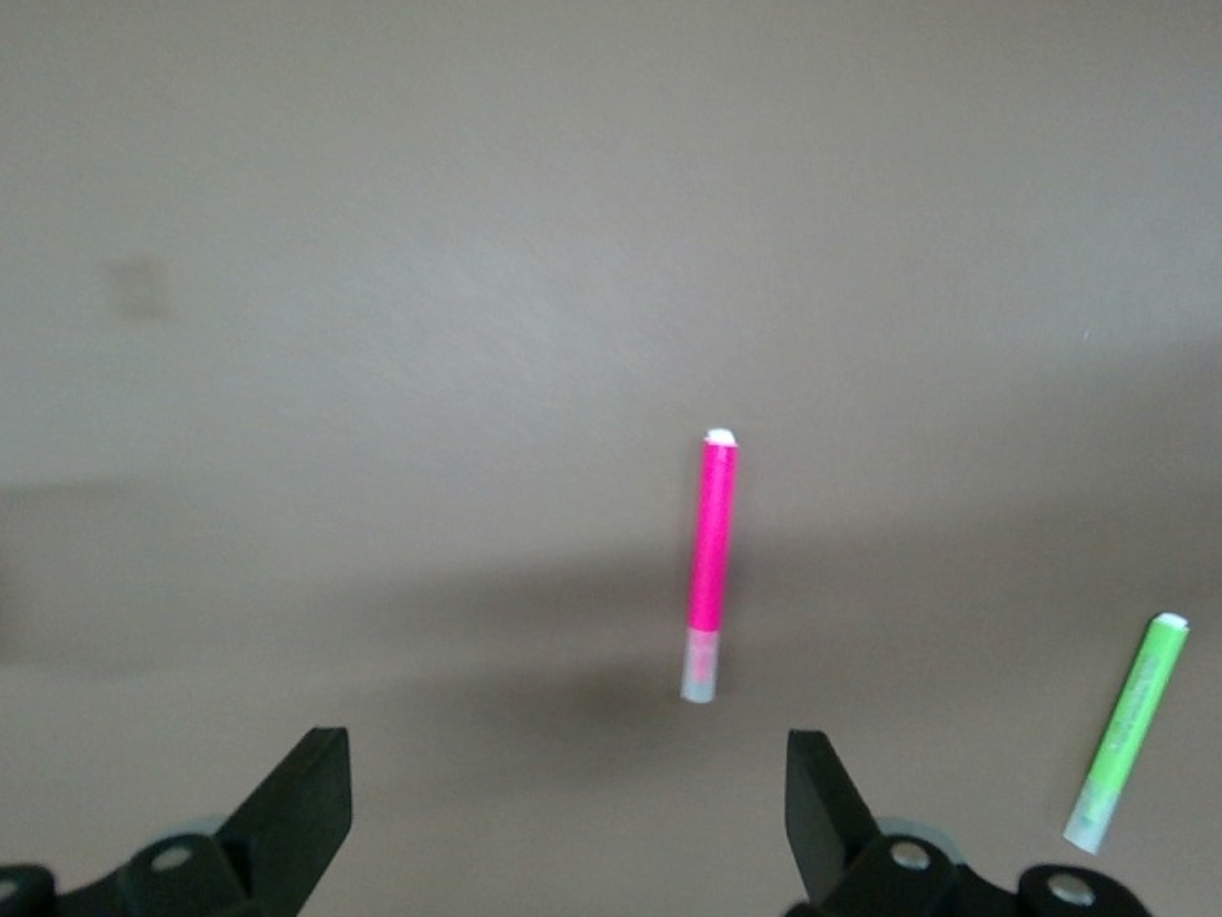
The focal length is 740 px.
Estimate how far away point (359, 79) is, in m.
0.337
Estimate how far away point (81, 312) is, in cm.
33.1
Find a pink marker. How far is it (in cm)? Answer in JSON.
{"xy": [711, 566], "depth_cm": 35.5}
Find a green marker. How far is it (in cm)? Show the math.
Pixel: (1129, 732)
Opposite edges: (1077, 848), (1175, 613)
Span in pixels = √((1175 - 1077)² + (848 - 613)²) = 255 px
True span ≈ 13.4 cm
Distance from the camera = focal length × true span / span in pixels = 740 × 13.4 / 255 = 38.9 cm
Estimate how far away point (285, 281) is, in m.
0.339
